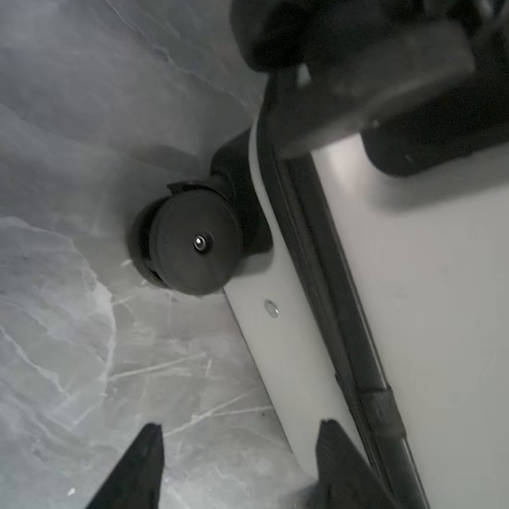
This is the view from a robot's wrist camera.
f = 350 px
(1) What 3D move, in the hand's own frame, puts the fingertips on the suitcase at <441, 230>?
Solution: 6.9 centimeters to the right; 3.7 centimeters up; 4.8 centimeters forward.
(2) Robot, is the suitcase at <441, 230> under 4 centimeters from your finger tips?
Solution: Nope.
